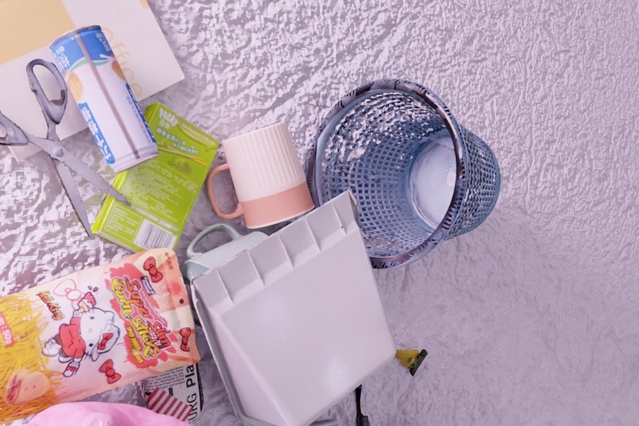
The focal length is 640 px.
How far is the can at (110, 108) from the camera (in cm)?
63.0
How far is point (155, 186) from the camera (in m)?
0.685
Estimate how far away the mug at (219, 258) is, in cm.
72.6
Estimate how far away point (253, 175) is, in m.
0.712
